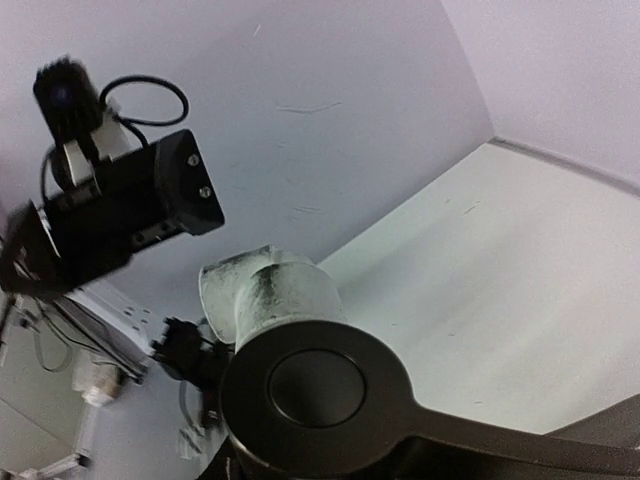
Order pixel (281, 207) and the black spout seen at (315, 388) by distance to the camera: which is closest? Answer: The black spout seen at (315, 388).
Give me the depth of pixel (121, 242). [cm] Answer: 20.3 centimeters.
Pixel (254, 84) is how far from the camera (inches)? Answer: 22.6 inches.
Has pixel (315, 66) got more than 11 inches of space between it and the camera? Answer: Yes.
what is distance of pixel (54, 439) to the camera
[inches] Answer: 49.2 inches.
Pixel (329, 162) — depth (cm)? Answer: 67.0 centimeters.
